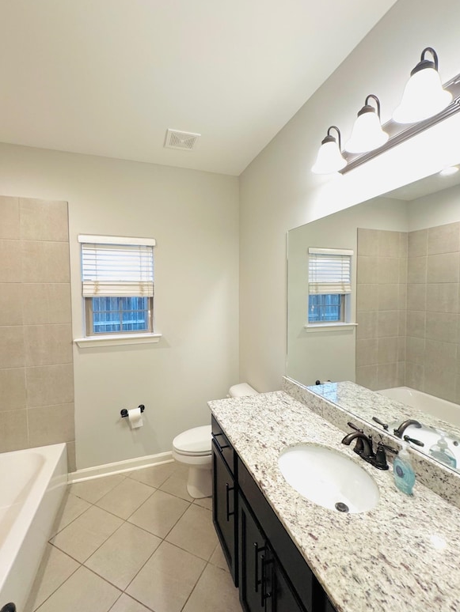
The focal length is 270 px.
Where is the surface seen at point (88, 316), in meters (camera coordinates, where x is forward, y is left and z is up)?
(2.32, 1.20, -0.09)

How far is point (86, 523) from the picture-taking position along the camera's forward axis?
1.85 meters

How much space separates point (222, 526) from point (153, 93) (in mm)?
2494

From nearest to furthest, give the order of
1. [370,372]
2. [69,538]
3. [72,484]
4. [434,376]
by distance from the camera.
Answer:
[434,376] → [370,372] → [69,538] → [72,484]

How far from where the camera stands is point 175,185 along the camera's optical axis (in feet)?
8.00

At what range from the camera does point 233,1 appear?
1084 mm

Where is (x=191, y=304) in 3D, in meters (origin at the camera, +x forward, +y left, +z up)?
(2.54, 0.35, 0.02)

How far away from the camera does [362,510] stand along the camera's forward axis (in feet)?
3.35

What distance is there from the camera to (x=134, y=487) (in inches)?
86.7

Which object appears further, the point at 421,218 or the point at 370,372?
the point at 370,372

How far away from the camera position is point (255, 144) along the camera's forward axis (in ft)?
6.86

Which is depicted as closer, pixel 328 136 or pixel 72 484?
pixel 328 136

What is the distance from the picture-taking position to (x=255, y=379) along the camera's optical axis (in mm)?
2389

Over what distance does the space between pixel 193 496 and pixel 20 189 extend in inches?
104

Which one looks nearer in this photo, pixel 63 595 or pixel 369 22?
pixel 369 22

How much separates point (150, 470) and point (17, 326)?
5.30 ft

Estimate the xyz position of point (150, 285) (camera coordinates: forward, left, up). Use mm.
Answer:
(2415, 700, 180)

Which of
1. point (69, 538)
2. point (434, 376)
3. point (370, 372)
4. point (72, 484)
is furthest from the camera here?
point (72, 484)

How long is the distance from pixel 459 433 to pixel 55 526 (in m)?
2.39

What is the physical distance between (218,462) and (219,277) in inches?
61.7

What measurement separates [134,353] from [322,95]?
2.24m

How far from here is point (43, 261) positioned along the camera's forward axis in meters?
2.10

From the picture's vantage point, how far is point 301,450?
1254mm
